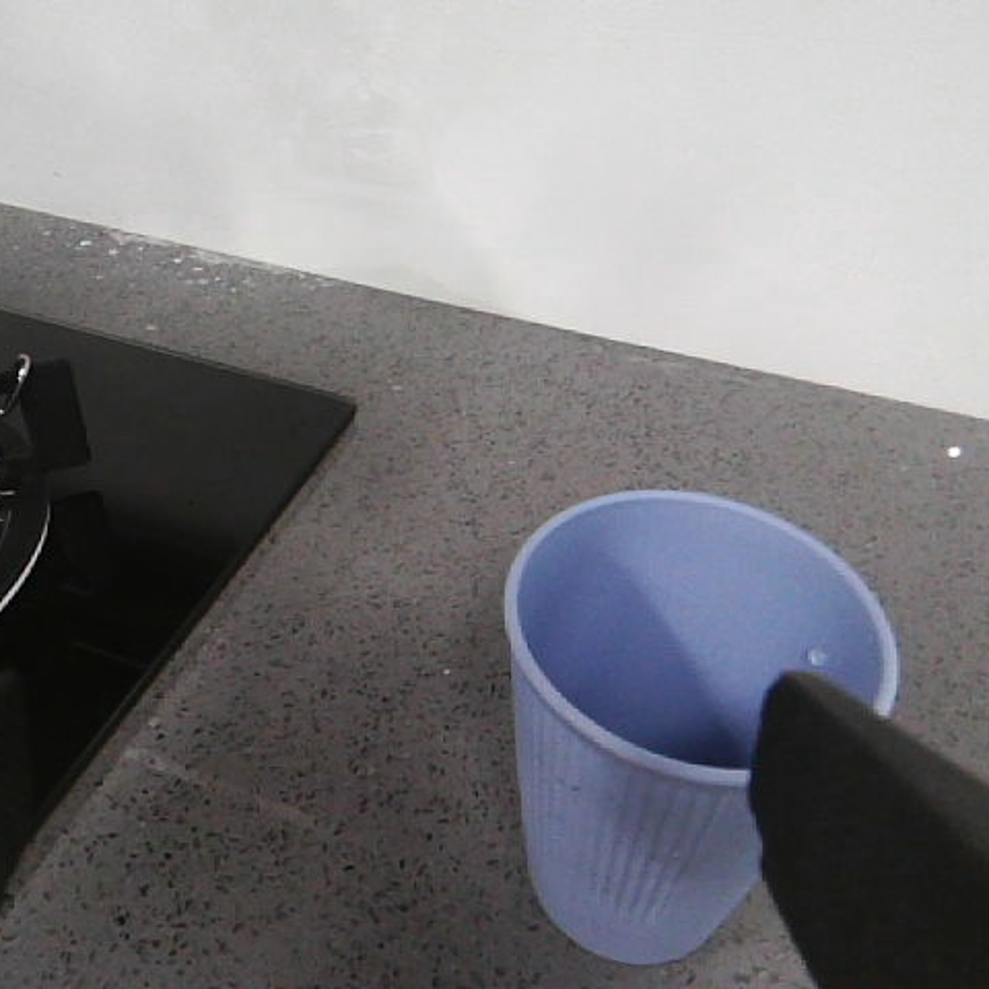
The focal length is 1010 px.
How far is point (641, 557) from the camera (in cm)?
25.3
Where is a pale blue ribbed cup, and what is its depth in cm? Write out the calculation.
Pixel: (658, 606)
Edge pixels: (528, 856), (788, 523)
Size in the image = sqrt((788 - 528)^2 + (856 - 523)^2) = 422 px
Real size: about 10.6 cm
Depth = focal length * real size / size in the image = 1010 * 10.6 / 422 = 25.4 cm
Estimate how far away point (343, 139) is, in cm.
47.7
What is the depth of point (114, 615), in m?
0.35
